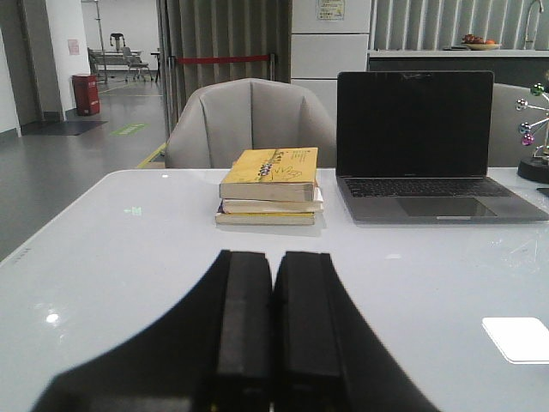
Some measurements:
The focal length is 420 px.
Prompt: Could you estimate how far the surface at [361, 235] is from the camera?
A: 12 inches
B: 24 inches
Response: B

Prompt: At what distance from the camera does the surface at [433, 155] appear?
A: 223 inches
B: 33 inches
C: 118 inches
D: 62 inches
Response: B

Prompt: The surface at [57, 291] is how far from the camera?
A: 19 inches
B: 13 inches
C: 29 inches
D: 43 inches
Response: A

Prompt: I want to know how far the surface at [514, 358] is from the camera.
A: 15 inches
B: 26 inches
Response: A

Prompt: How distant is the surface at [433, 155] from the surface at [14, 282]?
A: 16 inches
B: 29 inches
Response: B

